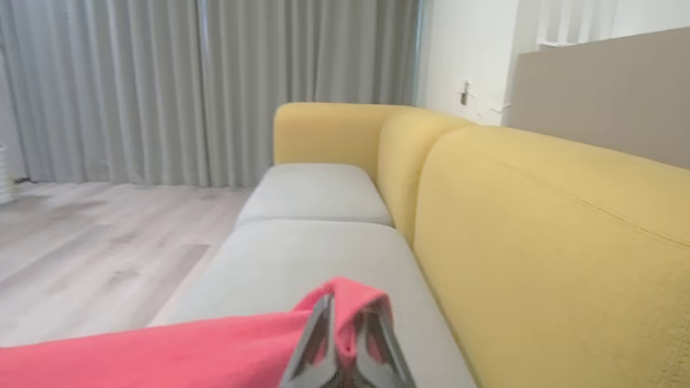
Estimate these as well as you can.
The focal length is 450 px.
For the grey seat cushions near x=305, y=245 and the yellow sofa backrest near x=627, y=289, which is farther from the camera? The grey seat cushions
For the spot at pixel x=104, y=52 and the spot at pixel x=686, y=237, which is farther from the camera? The spot at pixel x=104, y=52
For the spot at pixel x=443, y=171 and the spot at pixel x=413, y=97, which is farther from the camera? The spot at pixel x=413, y=97
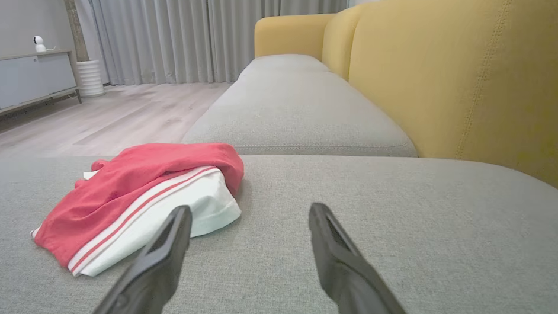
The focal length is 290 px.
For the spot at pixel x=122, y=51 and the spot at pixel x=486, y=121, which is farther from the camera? The spot at pixel x=122, y=51
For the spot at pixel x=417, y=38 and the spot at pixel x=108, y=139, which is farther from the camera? The spot at pixel x=108, y=139
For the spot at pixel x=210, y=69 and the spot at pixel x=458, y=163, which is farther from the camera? The spot at pixel x=210, y=69
